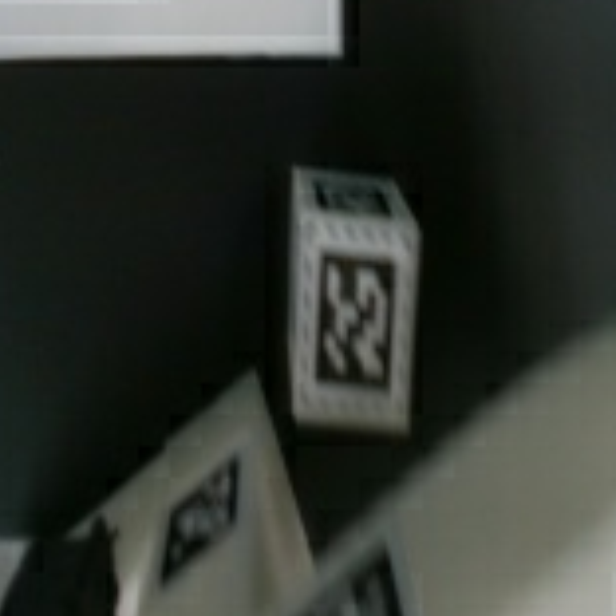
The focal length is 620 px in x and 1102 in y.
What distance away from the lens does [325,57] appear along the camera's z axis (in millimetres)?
176

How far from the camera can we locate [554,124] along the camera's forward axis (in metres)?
0.18

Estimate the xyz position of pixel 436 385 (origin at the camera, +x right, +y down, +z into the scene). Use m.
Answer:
(0.041, 0.014, 0.197)

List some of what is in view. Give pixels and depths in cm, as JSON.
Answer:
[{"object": "tagged block", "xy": [357, 306], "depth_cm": 15.8}]

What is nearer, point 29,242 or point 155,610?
point 155,610

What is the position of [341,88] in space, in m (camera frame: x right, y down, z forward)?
(0.010, -0.036, 0.178)

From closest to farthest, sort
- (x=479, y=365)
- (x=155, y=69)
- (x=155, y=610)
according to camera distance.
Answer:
(x=155, y=610) → (x=155, y=69) → (x=479, y=365)

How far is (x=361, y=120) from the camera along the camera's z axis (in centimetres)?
18.0

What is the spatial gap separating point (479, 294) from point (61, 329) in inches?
4.93

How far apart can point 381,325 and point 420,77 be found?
0.155 ft

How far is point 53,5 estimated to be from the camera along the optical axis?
169 millimetres

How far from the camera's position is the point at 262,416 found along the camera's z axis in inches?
7.02

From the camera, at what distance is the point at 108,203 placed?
7.07 inches

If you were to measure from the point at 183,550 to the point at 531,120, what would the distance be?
120 millimetres

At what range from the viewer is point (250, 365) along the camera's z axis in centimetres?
19.1

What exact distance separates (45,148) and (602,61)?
0.16 m

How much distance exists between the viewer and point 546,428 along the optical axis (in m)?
0.11

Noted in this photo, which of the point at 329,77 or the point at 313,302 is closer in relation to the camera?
the point at 313,302
